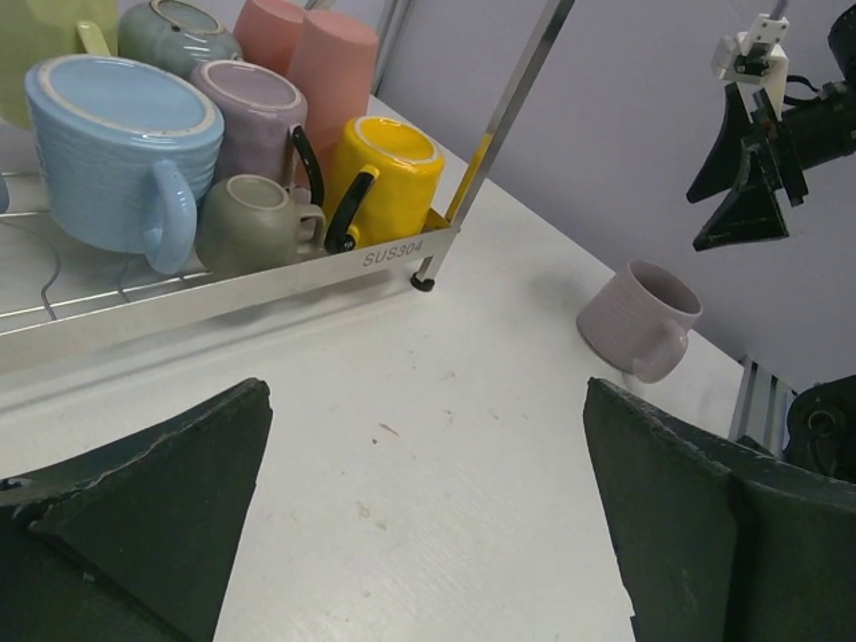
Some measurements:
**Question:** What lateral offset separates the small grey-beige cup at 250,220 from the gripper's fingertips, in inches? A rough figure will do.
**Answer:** 4 in to the left to line up with the small grey-beige cup at 250,220.

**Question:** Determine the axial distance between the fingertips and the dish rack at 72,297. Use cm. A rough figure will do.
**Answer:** Still 15 cm.

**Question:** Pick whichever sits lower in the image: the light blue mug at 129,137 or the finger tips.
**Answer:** In the image, the finger tips appear lower than the light blue mug at 129,137.

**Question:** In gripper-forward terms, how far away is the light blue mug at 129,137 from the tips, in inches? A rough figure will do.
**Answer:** 7 in ahead.

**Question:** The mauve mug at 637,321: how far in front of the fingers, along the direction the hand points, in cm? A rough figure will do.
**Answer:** I'd say 25 cm.

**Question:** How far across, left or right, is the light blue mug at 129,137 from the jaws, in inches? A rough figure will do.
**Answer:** About 6 in to the left, I think.

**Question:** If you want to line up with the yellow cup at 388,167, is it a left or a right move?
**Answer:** Hmm, left.

